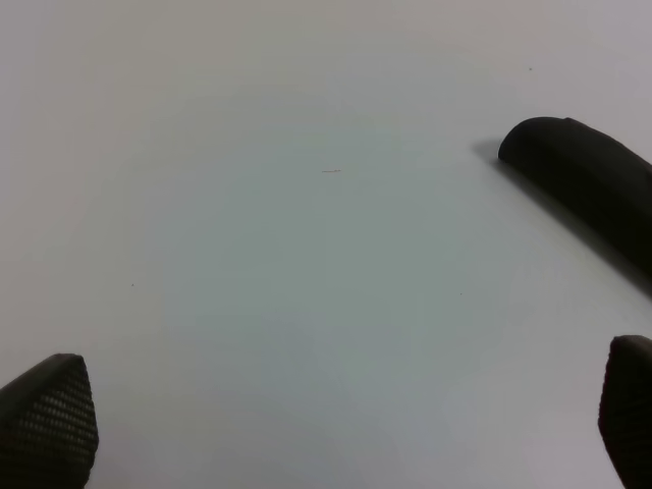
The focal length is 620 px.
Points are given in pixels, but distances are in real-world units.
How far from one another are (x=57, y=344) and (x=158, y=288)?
64 millimetres

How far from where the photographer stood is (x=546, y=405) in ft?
1.180

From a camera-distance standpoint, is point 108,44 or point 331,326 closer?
point 331,326

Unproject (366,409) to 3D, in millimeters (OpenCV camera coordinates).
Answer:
(21, 92, 351)

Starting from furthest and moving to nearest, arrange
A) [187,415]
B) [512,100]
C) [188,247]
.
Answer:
1. [512,100]
2. [188,247]
3. [187,415]

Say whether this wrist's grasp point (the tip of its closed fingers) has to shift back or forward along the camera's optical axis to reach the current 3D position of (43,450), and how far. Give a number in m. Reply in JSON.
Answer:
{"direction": "back", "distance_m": 0.020}

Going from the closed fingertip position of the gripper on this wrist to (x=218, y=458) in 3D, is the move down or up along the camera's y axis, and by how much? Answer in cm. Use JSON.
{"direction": "down", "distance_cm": 8.5}

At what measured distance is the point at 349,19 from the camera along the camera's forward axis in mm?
544

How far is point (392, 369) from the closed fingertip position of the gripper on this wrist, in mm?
252

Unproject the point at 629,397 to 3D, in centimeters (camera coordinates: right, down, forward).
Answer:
(5.3, 2.7, 11.1)

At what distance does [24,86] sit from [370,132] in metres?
0.266

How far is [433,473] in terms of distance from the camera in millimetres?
334

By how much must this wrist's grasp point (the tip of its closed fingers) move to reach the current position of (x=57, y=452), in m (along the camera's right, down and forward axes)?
(-0.049, 0.007, -0.016)

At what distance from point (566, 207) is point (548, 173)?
2.7 centimetres

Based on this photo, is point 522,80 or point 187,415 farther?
point 522,80

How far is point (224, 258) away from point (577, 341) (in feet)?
0.741

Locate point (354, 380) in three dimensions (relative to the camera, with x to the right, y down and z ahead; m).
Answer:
(0.014, 0.078, 0.360)

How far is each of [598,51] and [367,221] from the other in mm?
275

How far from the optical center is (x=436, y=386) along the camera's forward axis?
36.2cm

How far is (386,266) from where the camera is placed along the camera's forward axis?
40.7 centimetres

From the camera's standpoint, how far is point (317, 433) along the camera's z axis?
342 mm

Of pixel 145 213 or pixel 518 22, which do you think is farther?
pixel 518 22

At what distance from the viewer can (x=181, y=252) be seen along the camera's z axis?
403 millimetres

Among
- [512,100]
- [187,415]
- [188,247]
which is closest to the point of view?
[187,415]

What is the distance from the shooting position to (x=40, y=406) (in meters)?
0.098

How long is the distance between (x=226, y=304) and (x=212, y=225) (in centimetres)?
6.1

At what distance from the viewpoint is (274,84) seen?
496 mm
